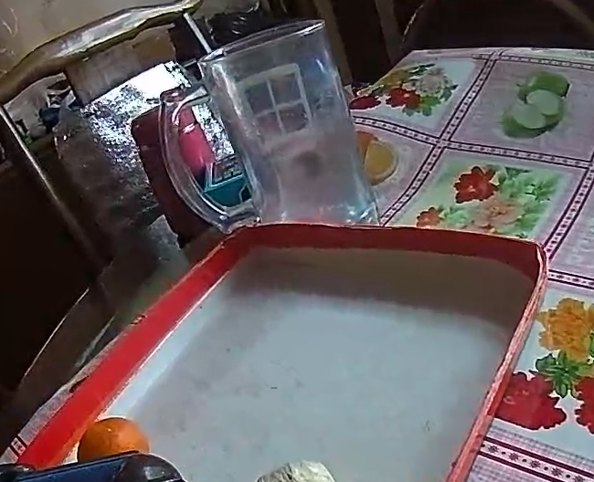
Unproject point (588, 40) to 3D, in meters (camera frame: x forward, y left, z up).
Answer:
(1.422, -0.791, 0.645)

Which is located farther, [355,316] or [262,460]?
[355,316]

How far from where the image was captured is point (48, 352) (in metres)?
0.476

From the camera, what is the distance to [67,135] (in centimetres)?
74.0

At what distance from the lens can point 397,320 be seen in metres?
0.288

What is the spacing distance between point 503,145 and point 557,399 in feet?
0.811

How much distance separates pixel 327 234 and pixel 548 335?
148 mm

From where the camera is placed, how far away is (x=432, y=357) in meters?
0.256

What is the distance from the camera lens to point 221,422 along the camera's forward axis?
10.46 inches

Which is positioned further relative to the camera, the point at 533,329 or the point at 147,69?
the point at 147,69

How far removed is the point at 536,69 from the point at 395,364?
33.0 centimetres

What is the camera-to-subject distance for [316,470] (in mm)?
187

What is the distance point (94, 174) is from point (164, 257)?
0.902ft

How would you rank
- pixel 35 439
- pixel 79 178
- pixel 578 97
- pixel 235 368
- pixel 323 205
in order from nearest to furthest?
pixel 35 439 < pixel 235 368 < pixel 323 205 < pixel 578 97 < pixel 79 178

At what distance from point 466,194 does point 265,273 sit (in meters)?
0.150

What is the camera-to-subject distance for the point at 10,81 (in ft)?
2.267

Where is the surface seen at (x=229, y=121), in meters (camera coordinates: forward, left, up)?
(0.351, 0.043, 0.077)

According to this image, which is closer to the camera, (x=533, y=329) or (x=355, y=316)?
(x=533, y=329)

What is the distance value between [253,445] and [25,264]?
3.449 feet

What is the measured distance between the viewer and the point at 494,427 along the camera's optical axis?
8.33 inches

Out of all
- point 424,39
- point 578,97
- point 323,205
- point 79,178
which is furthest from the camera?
point 424,39

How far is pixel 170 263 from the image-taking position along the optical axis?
0.463m

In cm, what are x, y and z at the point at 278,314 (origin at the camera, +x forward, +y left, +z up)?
(32.8, 1.1, -4.3)
